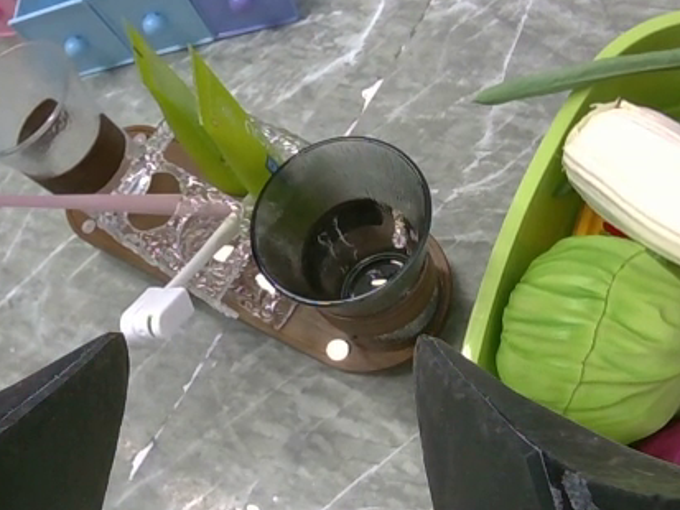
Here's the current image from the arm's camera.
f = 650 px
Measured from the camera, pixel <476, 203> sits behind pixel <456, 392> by 309 millimeters.
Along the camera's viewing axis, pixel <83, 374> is 115 millimeters out.
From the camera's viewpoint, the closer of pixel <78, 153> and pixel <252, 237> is pixel <252, 237>.
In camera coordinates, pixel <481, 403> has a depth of 101 millimeters.
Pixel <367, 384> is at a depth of 394 millimeters.
